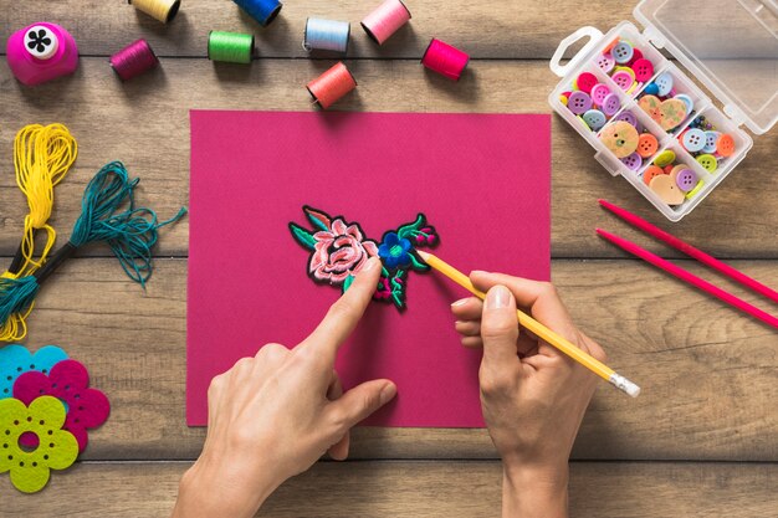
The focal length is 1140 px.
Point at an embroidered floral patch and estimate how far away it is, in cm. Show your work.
Position in the image: (357, 250)
Endpoints: (295, 239), (428, 266)
Apparent size = √((428 − 295)² + (266 − 239)²) = 136 px
True size ≈ 9.5 cm
Distance from the camera = focal length × true size / apparent size = 1140 × 9.5 / 136 = 79.6 cm
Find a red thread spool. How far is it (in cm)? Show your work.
Position in the image: (332, 85)
Endpoints: (313, 98), (351, 73)
Apparent size = √((351 − 313)² + (98 − 73)²) = 45 px
True size ≈ 3.1 cm
Distance from the camera = focal length × true size / apparent size = 1140 × 3.1 / 45 = 78.5 cm
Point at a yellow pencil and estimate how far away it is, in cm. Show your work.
Position in the image: (540, 329)
Endpoints: (418, 250), (636, 394)
Apparent size = √((636 − 418)² + (394 − 250)²) = 261 px
True size ≈ 16.7 cm
Distance from the camera = focal length × true size / apparent size = 1140 × 16.7 / 261 = 72.9 cm
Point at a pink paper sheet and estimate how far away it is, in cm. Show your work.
Position in the image: (380, 198)
Endpoints: (189, 267), (549, 210)
Apparent size = √((549 − 189)² + (267 − 210)²) = 364 px
True size ≈ 25.5 cm
Distance from the camera = focal length × true size / apparent size = 1140 × 25.5 / 364 = 79.9 cm
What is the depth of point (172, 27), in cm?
79.8
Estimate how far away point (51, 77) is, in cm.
79.1
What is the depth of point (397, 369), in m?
0.79
